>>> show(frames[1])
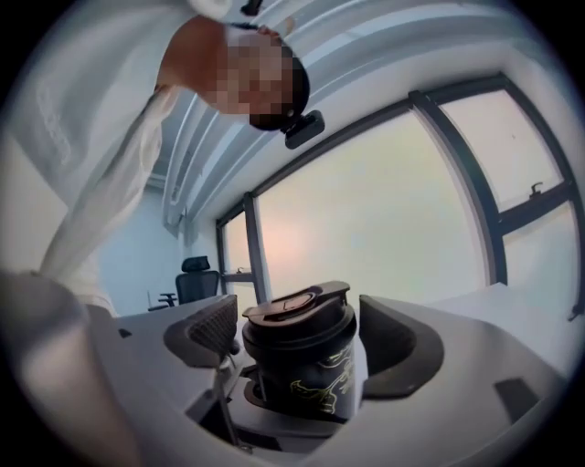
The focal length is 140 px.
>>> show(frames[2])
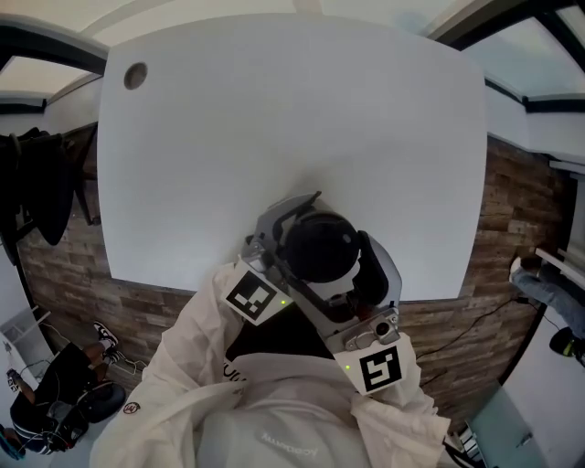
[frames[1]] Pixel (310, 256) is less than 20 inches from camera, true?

Nope

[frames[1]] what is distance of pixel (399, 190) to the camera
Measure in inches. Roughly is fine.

Approx. 26 inches

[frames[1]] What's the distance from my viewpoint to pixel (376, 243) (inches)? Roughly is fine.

Approx. 29 inches

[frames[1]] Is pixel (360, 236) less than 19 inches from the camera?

Nope

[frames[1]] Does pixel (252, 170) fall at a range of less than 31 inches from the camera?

Nope

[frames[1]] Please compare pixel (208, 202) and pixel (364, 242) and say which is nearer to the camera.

Pixel (364, 242)

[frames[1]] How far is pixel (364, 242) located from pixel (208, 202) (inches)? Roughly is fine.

Approx. 75 inches

